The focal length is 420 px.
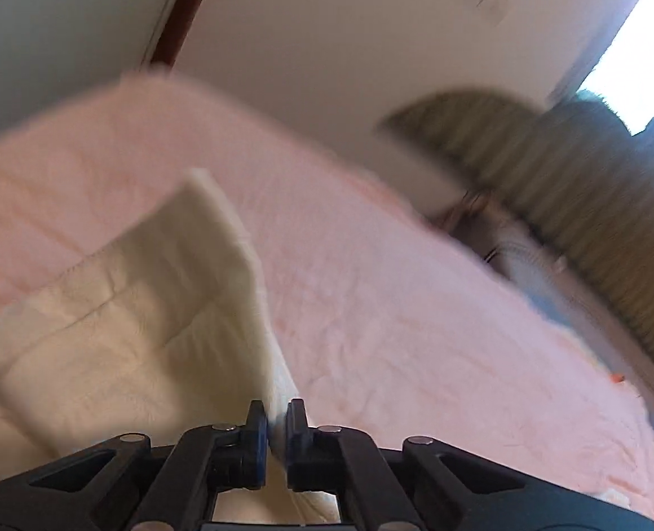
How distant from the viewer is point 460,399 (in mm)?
395

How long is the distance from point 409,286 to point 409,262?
0.049m

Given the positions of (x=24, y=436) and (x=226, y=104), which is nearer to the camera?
(x=24, y=436)

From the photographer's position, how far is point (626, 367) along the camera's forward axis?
44.32 inches

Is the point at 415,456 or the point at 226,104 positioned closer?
the point at 415,456

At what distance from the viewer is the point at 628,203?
124.5cm

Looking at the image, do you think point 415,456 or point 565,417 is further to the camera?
point 565,417

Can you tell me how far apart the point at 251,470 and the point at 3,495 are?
5.8cm

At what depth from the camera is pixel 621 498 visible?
1.499ft

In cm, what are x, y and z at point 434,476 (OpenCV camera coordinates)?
(2.3, 4.2, 7.7)

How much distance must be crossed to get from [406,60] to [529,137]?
0.455 m

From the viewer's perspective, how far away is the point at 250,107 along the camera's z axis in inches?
52.87

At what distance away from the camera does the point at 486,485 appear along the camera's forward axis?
77 millimetres

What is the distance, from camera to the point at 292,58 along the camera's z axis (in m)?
1.239

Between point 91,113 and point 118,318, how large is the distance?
0.290 metres

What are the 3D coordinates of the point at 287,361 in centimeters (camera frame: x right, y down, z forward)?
(-2.8, 6.9, 29.9)

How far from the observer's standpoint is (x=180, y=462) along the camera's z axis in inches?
3.04

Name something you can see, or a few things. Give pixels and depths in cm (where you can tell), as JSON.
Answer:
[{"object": "cream pants", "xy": [147, 323]}, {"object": "pink bed", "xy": [424, 328], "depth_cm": 44.4}]
